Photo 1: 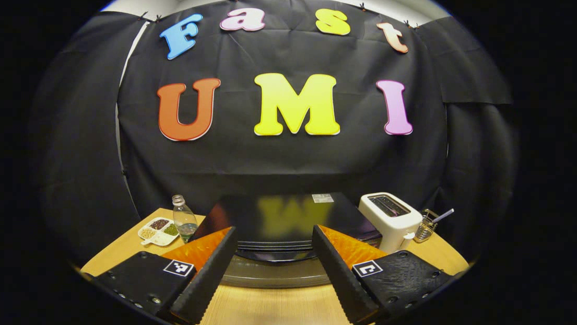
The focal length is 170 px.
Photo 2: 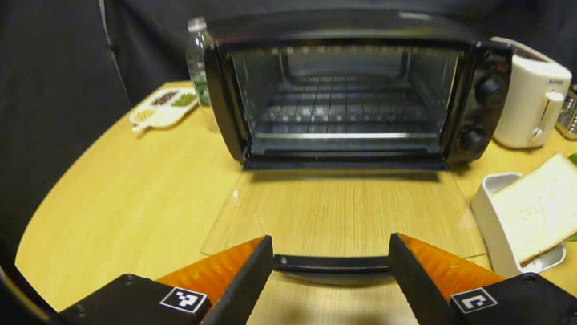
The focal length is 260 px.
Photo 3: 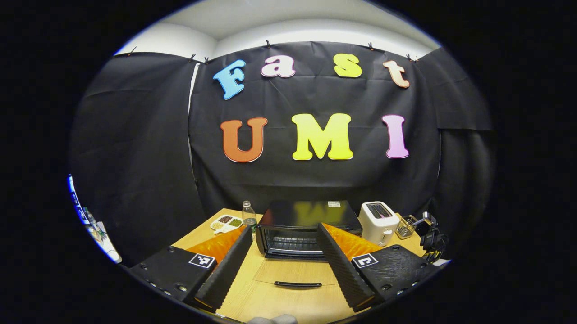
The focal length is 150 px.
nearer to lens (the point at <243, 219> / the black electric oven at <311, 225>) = black electric oven at <311, 225>
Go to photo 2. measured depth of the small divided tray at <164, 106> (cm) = 47.6
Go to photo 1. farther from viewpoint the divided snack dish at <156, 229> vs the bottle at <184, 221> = divided snack dish
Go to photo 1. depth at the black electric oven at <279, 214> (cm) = 29.1
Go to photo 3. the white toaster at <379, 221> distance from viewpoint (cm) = 37.6
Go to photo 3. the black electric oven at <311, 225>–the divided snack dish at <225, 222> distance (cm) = 44.4
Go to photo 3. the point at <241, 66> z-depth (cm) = 69.2
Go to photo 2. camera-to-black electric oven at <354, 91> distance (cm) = 39.3
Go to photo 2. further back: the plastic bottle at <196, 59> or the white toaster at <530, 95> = plastic bottle
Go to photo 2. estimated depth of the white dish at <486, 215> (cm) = 19.3
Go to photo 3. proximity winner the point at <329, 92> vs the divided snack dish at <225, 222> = divided snack dish at <225, 222>
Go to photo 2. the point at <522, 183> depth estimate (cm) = 18.4
